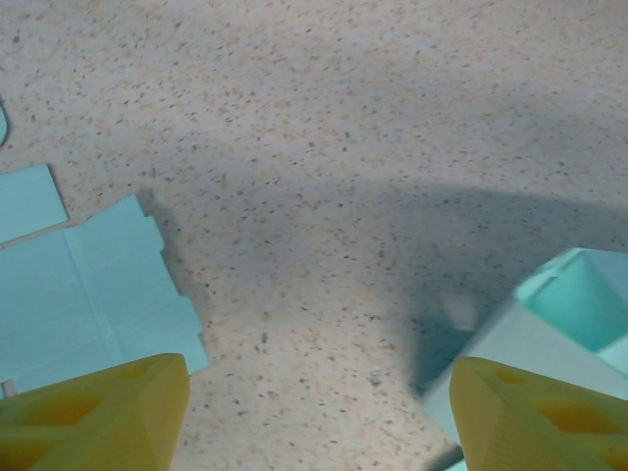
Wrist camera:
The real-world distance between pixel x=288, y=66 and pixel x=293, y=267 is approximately 14.5 centimetres.
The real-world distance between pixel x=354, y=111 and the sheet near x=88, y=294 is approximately 19.7 centimetres.
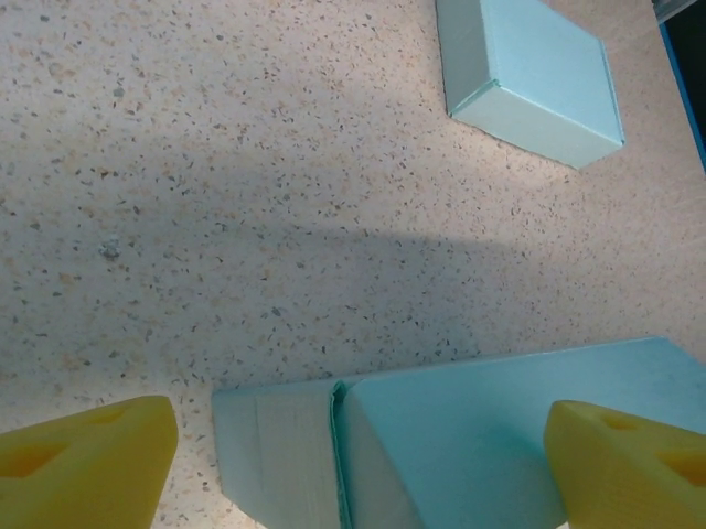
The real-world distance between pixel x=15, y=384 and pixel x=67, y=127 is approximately 10.0 centimetres.
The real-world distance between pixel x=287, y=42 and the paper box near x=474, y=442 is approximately 23.0 centimetres.
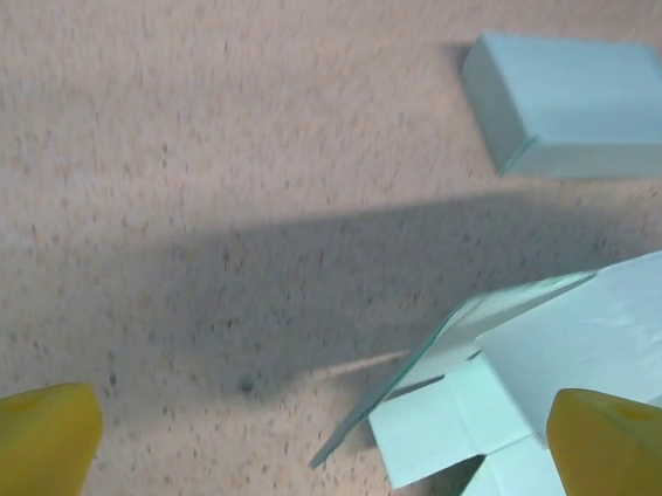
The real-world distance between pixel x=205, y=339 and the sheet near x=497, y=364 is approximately 14.6 centimetres.
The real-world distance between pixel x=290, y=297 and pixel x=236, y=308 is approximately 3.0 centimetres.
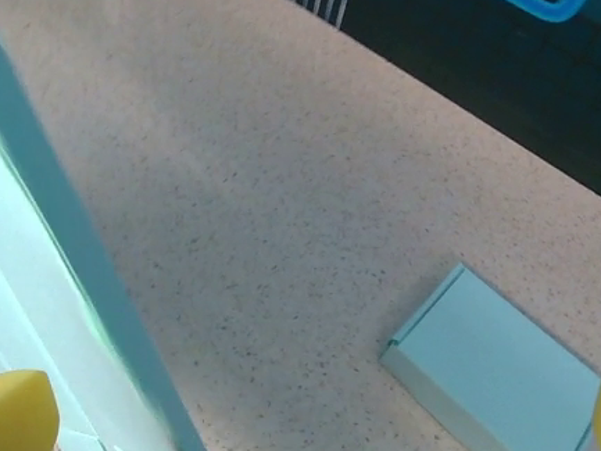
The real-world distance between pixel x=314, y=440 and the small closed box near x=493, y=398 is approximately 13.5 centimetres.
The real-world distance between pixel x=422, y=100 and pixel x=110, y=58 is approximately 35.9 centimetres.
